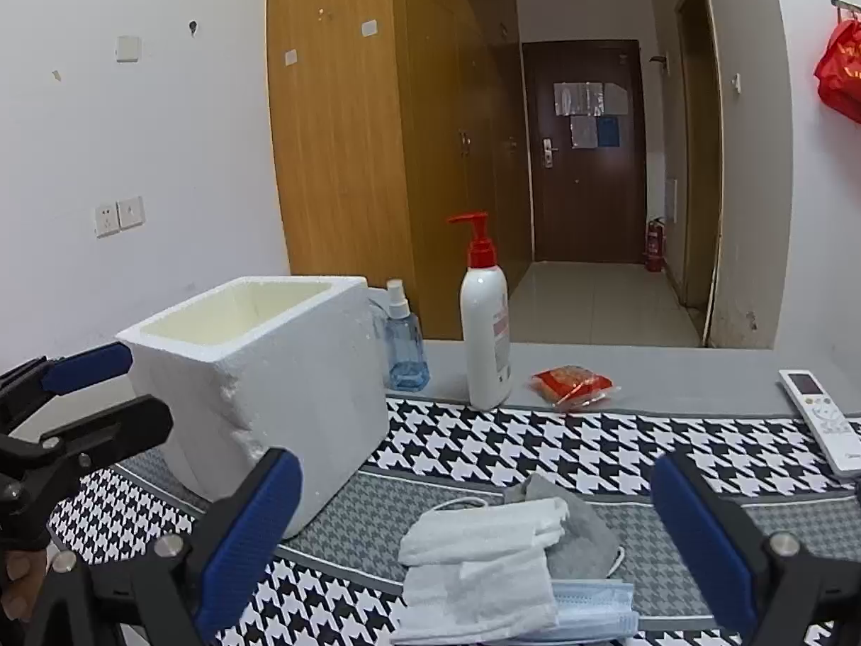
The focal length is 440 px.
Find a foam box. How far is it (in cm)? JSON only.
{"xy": [255, 366], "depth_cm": 25.4}
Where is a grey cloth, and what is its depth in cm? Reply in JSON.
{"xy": [586, 552], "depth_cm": 25.0}
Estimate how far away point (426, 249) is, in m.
1.656
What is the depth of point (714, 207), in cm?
236.1
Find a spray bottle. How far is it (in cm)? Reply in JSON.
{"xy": [483, 298], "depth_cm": 41.1}
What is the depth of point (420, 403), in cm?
47.5
